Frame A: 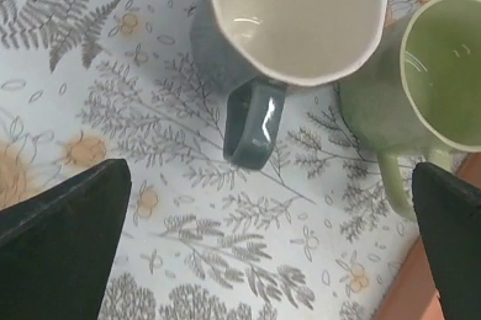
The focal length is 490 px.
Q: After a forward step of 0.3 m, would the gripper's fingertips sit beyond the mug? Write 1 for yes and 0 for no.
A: 1
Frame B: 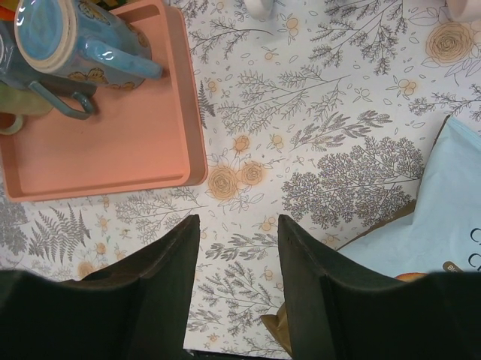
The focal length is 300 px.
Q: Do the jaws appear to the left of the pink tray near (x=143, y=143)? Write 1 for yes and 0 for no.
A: 0
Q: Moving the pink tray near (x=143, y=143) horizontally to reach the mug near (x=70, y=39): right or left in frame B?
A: left
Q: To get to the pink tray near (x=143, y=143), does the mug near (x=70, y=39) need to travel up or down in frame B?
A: down
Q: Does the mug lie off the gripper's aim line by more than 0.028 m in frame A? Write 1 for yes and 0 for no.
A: 1
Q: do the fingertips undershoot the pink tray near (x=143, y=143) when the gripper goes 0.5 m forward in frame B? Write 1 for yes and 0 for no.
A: 0
